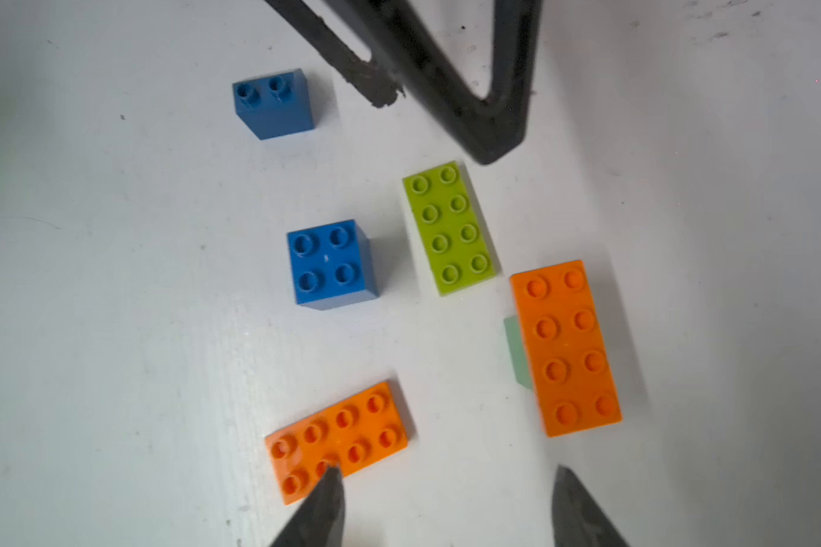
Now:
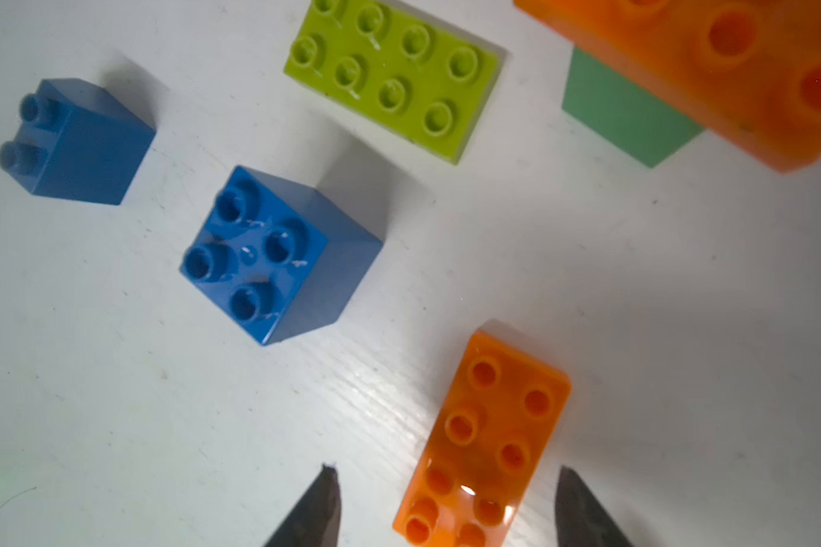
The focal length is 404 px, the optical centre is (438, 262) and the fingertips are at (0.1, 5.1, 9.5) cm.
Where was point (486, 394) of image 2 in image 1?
[366, 414]
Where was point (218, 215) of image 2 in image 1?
[329, 234]
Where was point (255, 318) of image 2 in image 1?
[307, 292]
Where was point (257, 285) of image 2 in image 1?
[318, 276]
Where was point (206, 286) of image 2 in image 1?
[297, 257]
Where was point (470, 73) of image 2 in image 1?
[478, 271]
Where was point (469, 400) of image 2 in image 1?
[355, 409]
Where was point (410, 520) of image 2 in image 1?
[277, 442]
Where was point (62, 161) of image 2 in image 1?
[263, 110]
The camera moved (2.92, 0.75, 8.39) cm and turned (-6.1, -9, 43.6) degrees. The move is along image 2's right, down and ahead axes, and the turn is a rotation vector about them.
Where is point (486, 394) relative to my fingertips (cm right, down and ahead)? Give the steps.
In image 1: (366, 414)
Lens distortion: small, but non-square pixels can throw off triangulation
Estimated depth: about 11.7 cm
Right of the camera: about 1.4 cm
Down from the camera: about 3.6 cm
Offset = (right, down, depth) - fingertips = (1.4, 3.6, 11.7) - (0.1, 5.1, 9.5) = (1.3, -1.5, 2.2) cm
Would the fingertips close on that exact spot? no
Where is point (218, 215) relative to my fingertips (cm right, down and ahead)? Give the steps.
In image 1: (329, 234)
Lens distortion: small
Corrected for the turn = (329, 234) rotated by (6.1, 9, -43.6) degrees = (384, 254)
Shift in x = 384 - 218 = 166 px
Pixels from centre = 384 - 438 = -54 px
Depth = (focal length * move right - pixels from centre * move ahead) / shift = (404 * 2.92 - (-54) * 8.39) / 166 = (1179.68 - (-453.06)) / 166 = 1632.74 / 166 = 9.8 cm
Right of the camera = (x - centre x) * depth / focal length = (218 - 438) * 9.8 / 404 = -5.3 cm
Down from the camera = (y - centre y) * depth / focal length = (215 - 262) * 9.8 / 404 = -1.1 cm
Offset = (right, down, depth) - fingertips = (-5.3, -1.1, 9.8) - (0.1, 5.1, 9.5) = (-5.4, -6.2, 0.3) cm
Would the fingertips close on that exact spot? no
